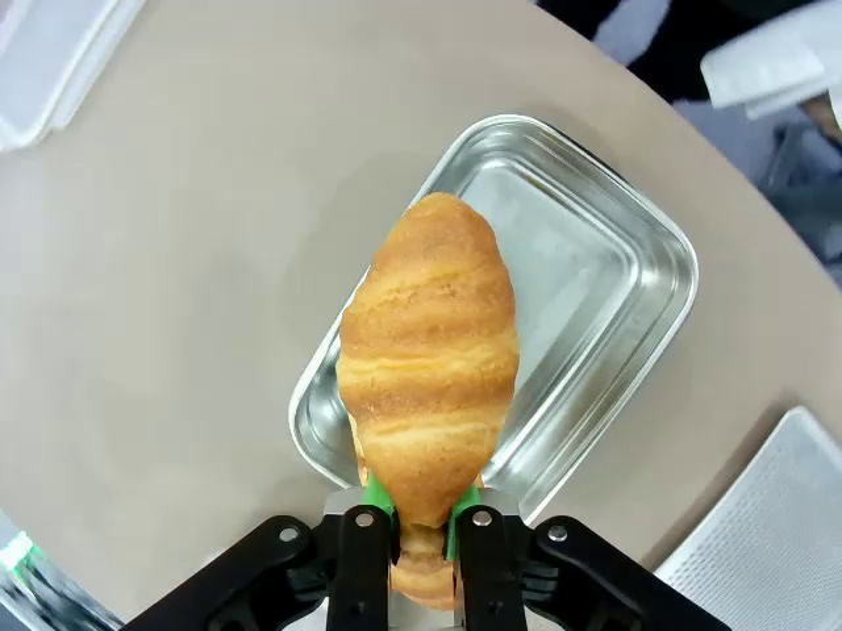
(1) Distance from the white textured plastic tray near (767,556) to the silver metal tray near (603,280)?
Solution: 27.1 cm
